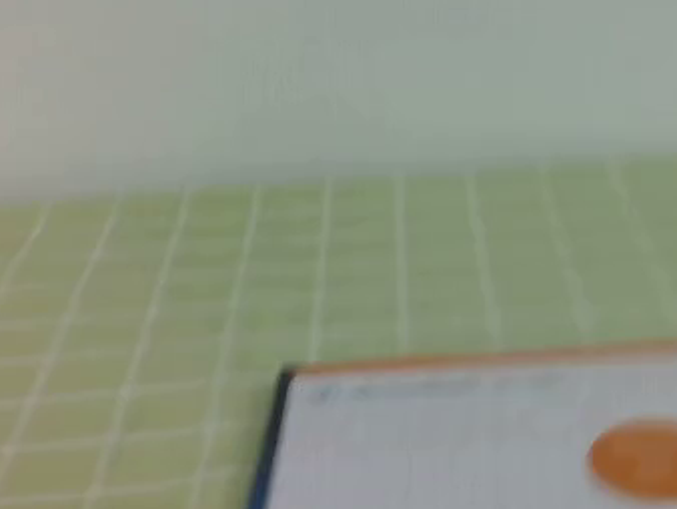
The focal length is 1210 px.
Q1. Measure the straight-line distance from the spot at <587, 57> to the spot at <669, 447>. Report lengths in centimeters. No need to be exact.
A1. 37 centimetres.

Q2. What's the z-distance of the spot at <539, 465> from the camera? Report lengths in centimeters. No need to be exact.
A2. 48 centimetres.

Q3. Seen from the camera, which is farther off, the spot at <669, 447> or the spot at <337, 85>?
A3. The spot at <337, 85>.

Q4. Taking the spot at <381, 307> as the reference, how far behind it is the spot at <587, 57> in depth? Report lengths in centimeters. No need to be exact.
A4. 11 centimetres.

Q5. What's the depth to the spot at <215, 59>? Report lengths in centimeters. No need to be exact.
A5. 80 centimetres.

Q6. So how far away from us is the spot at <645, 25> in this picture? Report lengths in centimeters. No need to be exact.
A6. 77 centimetres.

